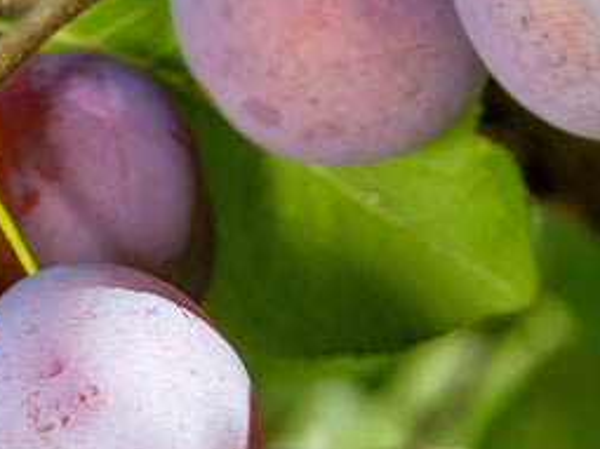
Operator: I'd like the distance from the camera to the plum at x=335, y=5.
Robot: 29.8 centimetres.
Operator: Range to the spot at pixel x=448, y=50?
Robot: 30.2 centimetres.
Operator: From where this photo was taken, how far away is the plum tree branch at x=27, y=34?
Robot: 28.7 centimetres.
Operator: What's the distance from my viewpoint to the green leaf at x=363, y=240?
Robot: 35.9 centimetres.
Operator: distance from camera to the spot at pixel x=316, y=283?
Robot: 36.2 centimetres.
